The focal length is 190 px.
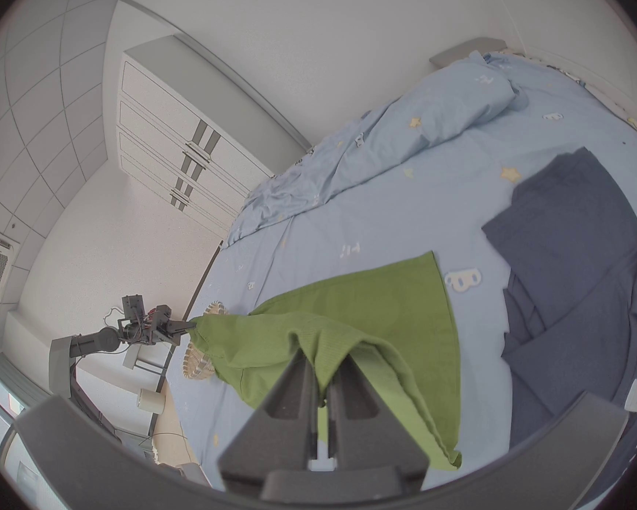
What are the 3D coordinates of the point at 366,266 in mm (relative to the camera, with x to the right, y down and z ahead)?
(90, 21, 350)

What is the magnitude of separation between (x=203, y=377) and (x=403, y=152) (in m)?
0.82

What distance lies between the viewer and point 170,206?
2018 mm

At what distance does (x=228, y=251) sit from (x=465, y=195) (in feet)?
3.97

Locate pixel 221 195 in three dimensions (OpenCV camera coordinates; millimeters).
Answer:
(-916, -556, 1622)

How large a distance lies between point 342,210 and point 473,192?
0.31m

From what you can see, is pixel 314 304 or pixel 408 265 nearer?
pixel 408 265

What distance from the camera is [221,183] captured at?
1.47 m

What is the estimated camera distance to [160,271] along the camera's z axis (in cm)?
255.7

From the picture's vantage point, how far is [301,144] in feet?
5.07

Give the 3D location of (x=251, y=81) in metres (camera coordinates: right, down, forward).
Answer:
(-0.525, -1.346, 1.097)

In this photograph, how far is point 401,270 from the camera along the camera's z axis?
288mm

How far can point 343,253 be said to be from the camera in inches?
16.13

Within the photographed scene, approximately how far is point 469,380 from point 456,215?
0.24 metres

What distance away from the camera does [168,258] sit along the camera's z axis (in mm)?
2651

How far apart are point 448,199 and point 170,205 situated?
9.110 ft

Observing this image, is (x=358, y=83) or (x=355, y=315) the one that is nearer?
(x=355, y=315)

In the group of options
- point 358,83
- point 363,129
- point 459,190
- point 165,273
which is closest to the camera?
point 459,190

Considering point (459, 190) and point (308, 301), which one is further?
point (308, 301)

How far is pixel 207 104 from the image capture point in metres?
0.94

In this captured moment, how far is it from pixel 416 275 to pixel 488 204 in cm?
16.5

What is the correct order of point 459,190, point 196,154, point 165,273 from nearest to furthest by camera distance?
point 459,190, point 196,154, point 165,273

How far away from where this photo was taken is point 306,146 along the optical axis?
1561 mm
